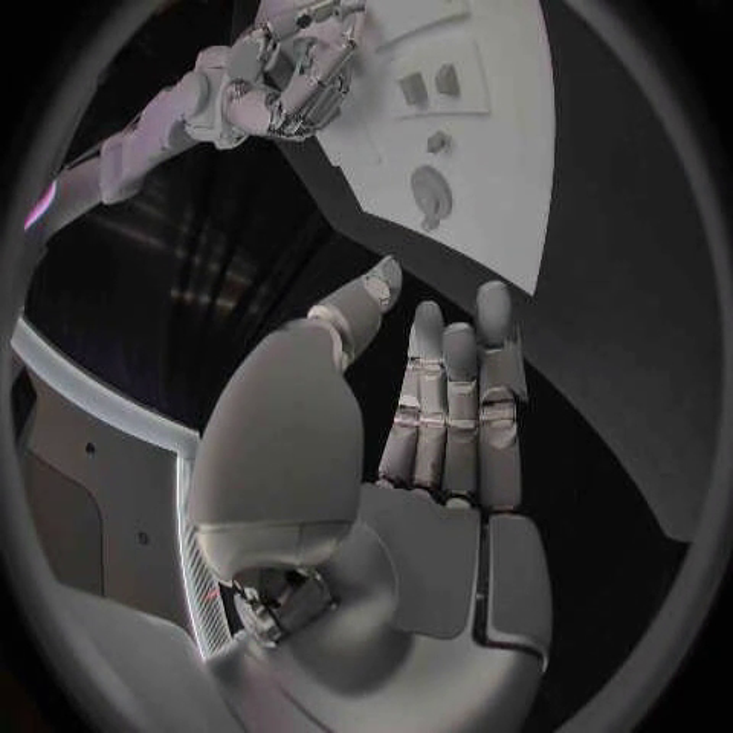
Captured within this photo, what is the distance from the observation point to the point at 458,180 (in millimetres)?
172

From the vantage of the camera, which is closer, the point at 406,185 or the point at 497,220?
the point at 497,220

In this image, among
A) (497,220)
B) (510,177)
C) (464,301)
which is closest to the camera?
(510,177)

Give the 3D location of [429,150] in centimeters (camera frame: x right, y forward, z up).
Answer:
(5.2, 13.8, 15.2)

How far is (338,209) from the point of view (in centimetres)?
58.1

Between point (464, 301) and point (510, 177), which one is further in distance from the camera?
point (464, 301)

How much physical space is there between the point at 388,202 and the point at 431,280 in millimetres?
167

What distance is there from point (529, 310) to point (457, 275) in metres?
0.137

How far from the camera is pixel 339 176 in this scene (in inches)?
15.55

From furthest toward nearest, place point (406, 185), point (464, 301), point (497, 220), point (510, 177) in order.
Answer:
point (464, 301), point (406, 185), point (497, 220), point (510, 177)

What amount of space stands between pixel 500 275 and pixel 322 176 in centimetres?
49.7

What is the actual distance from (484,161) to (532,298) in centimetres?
15.0

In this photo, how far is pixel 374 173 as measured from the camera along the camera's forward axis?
282 mm

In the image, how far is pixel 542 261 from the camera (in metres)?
0.161

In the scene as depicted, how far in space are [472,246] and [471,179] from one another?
3.38 inches

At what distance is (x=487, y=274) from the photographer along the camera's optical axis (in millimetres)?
254

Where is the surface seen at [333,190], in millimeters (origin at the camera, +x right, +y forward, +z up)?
(-100, 489, 395)

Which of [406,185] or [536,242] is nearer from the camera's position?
[536,242]

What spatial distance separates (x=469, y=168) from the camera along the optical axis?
0.491 ft

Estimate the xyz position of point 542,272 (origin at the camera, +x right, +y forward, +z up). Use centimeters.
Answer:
(18.8, 16.9, 8.4)

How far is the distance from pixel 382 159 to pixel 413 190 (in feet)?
0.226

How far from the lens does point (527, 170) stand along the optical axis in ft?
0.343

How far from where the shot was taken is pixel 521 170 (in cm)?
10.9
